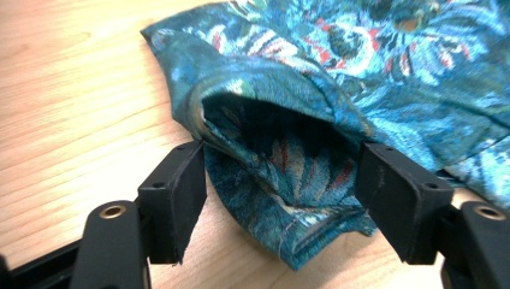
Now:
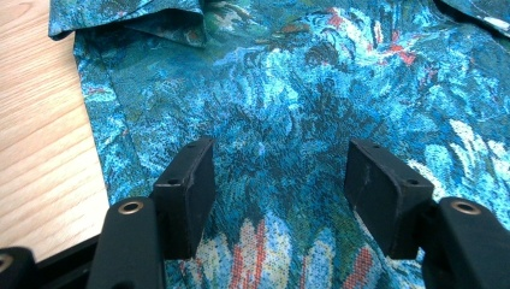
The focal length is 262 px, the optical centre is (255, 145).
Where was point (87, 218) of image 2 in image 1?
hidden
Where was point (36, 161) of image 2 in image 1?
[72, 165]
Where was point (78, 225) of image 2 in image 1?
hidden
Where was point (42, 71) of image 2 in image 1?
[89, 91]
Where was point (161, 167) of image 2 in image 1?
hidden
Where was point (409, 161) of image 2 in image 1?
hidden
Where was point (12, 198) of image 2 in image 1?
[49, 192]
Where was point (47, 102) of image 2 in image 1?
[88, 117]
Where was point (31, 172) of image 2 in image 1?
[67, 173]
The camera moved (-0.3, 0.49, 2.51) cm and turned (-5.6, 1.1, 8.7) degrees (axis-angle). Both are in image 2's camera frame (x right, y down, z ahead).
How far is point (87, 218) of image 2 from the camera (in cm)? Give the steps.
Same point in image 1: hidden, so can't triangulate
Depth by eye: about 10.3 cm
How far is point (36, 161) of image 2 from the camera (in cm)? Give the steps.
Same point in image 1: (72, 165)
Lens distortion: small
With the camera's turn undone = (72, 165) rotated by (5.6, -1.1, -8.7) degrees = (69, 168)
Disparity in x = 69 - 36 = 33 px
Pixels from centre = 69 - 255 = -186 px
Depth = (focal length * move right - pixels from centre * move ahead) / disparity = (262 * (-0.3) - (-186) * 2.51) / 33 = (-78.6 - (-466.86)) / 33 = 388.26 / 33 = 11.8 cm
